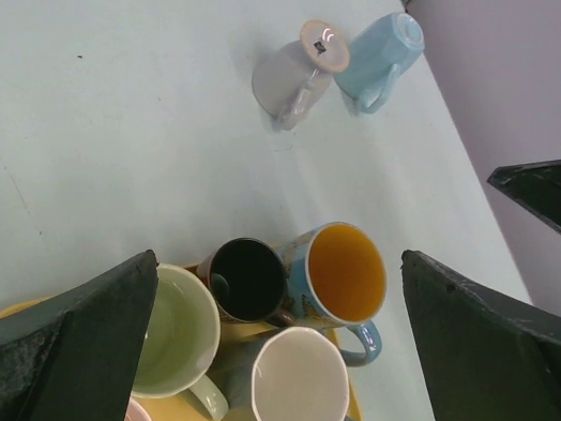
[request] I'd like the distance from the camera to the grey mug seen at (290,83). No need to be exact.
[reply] 47 centimeters
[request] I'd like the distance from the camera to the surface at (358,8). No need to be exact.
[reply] 67 centimeters
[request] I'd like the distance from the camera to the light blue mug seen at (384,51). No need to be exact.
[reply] 53 centimeters
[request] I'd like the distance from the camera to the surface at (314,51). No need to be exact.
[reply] 45 centimeters
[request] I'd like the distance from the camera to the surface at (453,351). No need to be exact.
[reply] 10 centimeters
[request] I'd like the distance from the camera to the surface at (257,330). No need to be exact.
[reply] 40 centimeters
